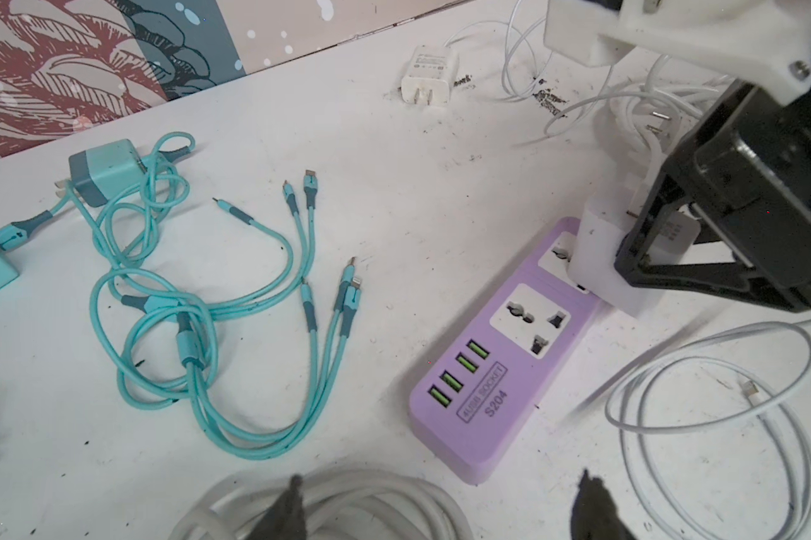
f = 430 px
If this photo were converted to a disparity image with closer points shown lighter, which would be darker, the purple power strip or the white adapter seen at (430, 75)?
The white adapter

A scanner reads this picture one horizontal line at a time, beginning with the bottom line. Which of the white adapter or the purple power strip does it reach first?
The purple power strip

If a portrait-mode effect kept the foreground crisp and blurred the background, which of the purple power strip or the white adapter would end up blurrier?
The white adapter

